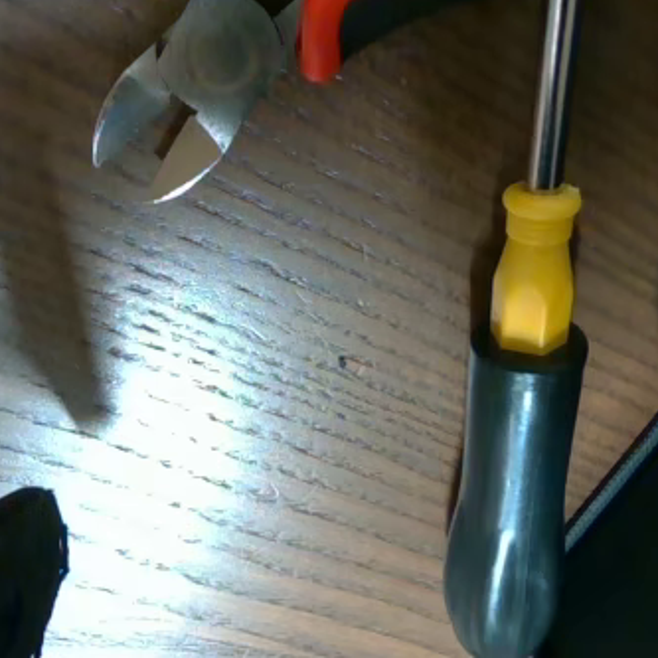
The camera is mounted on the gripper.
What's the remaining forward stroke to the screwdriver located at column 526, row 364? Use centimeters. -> In the pointing direction, the distance still to close between the jaws and the screwdriver located at column 526, row 364 is 1.2 cm.
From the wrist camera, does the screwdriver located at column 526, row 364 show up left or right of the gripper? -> To line up with the screwdriver located at column 526, row 364, the gripper must shift right.
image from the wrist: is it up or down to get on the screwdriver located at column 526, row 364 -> Judging by the wrist camera, the tool tip reaches alignment with the screwdriver located at column 526, row 364 by moving up.
